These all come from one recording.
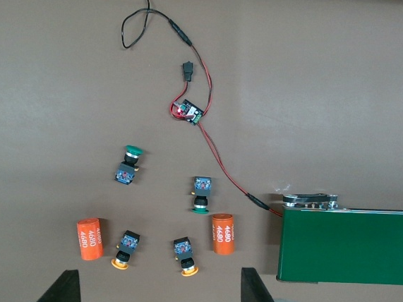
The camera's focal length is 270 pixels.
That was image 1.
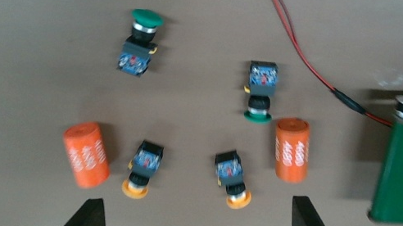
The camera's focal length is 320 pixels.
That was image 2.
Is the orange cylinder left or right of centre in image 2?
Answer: left
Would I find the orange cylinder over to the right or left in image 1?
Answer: left
